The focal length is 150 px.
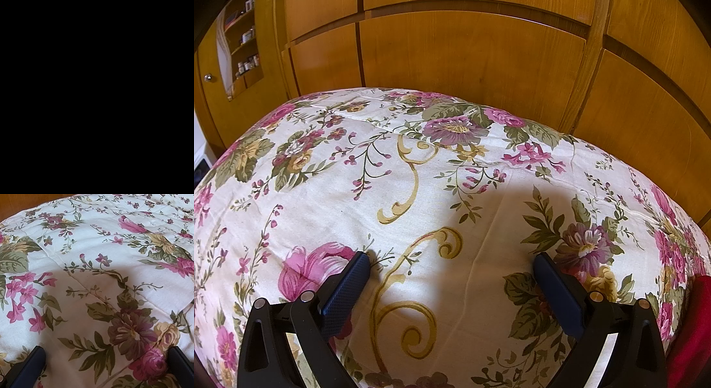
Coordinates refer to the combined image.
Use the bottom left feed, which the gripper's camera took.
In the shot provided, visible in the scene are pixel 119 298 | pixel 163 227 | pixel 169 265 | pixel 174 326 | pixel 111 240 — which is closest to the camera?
pixel 174 326

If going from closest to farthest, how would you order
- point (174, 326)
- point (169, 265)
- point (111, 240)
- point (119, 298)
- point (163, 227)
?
point (174, 326) < point (119, 298) < point (169, 265) < point (111, 240) < point (163, 227)

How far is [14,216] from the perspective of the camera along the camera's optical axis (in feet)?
0.801

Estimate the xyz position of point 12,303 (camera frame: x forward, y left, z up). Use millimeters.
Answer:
(121, 79, -10)

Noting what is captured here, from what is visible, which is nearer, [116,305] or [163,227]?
[116,305]

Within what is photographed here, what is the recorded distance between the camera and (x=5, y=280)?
139 mm

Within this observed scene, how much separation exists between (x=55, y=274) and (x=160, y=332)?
10.9 cm

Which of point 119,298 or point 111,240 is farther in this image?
point 111,240

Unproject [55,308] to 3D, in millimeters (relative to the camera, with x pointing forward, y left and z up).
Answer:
(117, 34, -14)

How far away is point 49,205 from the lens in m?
0.263

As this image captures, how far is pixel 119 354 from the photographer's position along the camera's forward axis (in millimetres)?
91

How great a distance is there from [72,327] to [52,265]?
7.7 cm

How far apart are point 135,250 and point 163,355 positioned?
0.127 metres

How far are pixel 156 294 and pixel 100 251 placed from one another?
82mm

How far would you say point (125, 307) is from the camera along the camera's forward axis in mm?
116

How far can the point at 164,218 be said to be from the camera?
25.8 cm

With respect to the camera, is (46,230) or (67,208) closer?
(46,230)

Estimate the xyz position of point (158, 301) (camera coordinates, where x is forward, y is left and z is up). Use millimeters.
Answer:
(118, -52, -8)

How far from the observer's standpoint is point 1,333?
10.2cm

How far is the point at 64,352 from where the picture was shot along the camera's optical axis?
0.094m

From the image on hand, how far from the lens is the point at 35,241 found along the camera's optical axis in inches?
7.20

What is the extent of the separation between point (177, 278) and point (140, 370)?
0.101m

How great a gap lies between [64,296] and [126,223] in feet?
0.559
